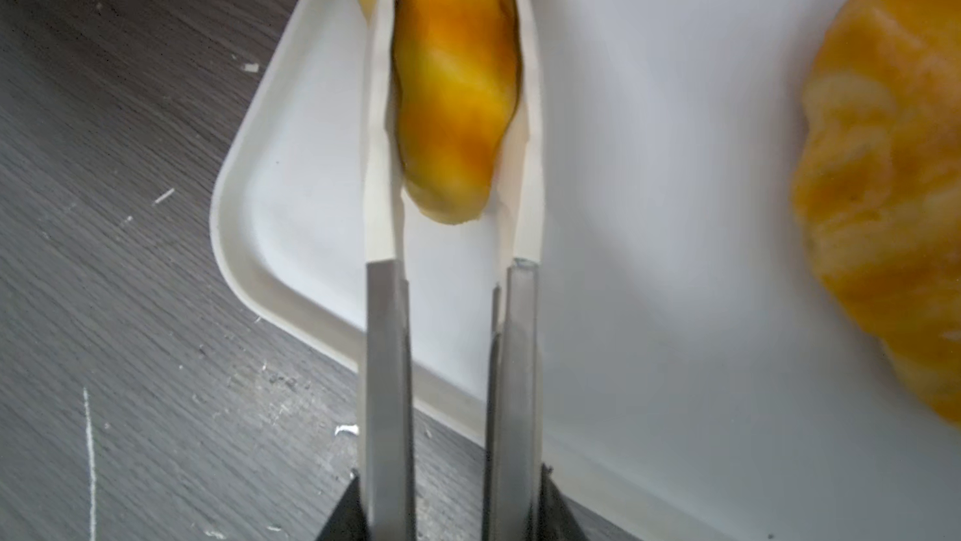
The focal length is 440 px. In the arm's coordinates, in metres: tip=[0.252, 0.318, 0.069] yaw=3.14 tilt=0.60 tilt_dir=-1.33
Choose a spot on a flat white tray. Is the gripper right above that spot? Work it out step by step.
Flat white tray: pixel (666, 191)
Where the gripper would land: (475, 423)
Offset right in the picture ≈ 0.065 m
Offset up in the picture ≈ 0.072 m
Picture right, in the arm's axes = (cos(yaw), sin(yaw)) = (cos(3.14), sin(3.14)) = (-1.000, 0.002)
Picture up, in the arm's axes = (-sin(yaw), cos(yaw)) = (-0.002, -1.000)
Move = offset right * picture right + offset up * picture up = 0.065 * (-1.000, 0.002) + 0.072 * (-0.002, -1.000) = (-0.065, -0.072) m
Goal = tip + move = (0.252, 0.318) + (-0.065, -0.072) = (0.187, 0.246) m
Length of the move = sqrt((-0.065)^2 + (-0.072)^2) = 0.097 m
Lined up (within 0.02 m)? 0.097 >= 0.02, so no
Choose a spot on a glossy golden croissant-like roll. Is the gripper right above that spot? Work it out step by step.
Glossy golden croissant-like roll: pixel (450, 110)
Where the gripper would land: (475, 423)
Offset right in the picture ≈ 0.001 m
Offset up in the picture ≈ 0.080 m
Picture right, in the arm's axes = (cos(yaw), sin(yaw)) = (cos(3.14), sin(3.14)) = (-1.000, 0.002)
Picture up, in the arm's axes = (-sin(yaw), cos(yaw)) = (-0.002, -1.000)
Move = offset right * picture right + offset up * picture up = 0.001 * (-1.000, 0.002) + 0.080 * (-0.002, -1.000) = (-0.001, -0.080) m
Goal = tip + move = (0.252, 0.318) + (-0.001, -0.080) = (0.251, 0.238) m
Length of the move = sqrt((-0.001)^2 + (-0.080)^2) = 0.080 m
Lined up (within 0.02 m)? 0.080 >= 0.02, so no
